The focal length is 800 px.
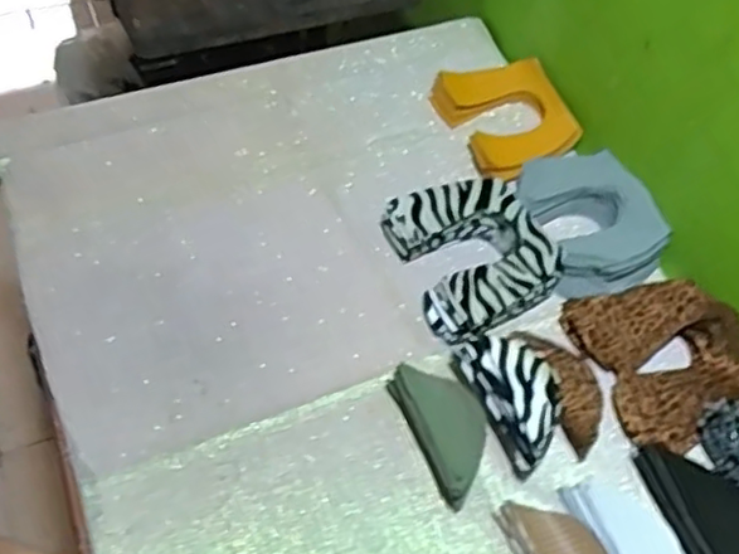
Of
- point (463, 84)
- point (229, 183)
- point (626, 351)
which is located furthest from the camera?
point (463, 84)

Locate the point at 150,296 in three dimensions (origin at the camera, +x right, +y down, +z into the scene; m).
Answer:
(-0.210, 0.019, 0.763)

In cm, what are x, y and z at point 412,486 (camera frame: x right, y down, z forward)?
(3.6, 17.5, 67.3)

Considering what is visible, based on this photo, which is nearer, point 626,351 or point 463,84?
point 626,351

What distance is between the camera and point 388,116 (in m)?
0.921

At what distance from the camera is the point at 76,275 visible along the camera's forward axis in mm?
758

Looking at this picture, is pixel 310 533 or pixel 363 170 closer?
pixel 310 533

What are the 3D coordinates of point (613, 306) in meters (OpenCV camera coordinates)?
(0.232, 0.028, 0.771)

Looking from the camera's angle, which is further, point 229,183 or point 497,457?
point 229,183

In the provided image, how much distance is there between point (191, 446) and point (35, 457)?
0.833 meters

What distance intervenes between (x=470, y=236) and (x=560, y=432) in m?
0.218

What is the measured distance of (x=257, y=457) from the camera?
67.8 cm

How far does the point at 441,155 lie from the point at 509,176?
0.079 meters

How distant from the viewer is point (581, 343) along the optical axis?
76.2cm

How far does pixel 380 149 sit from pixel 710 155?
0.335 meters

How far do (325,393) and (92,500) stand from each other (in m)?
0.214

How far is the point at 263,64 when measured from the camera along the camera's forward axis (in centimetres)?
94.1

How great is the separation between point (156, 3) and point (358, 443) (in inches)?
25.65

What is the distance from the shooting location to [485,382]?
69.8cm

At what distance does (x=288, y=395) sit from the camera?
28.14 inches

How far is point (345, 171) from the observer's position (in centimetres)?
86.7

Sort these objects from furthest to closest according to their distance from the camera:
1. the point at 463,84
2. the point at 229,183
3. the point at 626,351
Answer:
the point at 463,84 > the point at 229,183 > the point at 626,351

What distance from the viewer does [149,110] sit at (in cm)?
88.3
